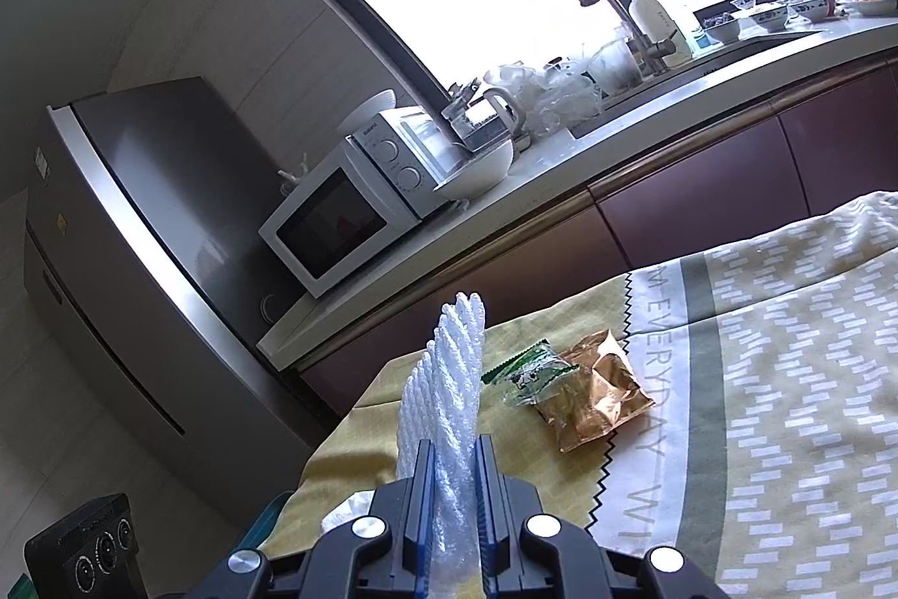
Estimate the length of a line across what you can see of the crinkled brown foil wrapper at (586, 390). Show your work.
Actual size ≈ 6.8 cm
Edge pixels: (543, 417), (629, 365)
Size in the image = √((629 - 543)² + (417 - 365)²) = 100 px
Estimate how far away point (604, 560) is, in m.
0.066
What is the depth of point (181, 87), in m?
0.860
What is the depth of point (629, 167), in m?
0.478
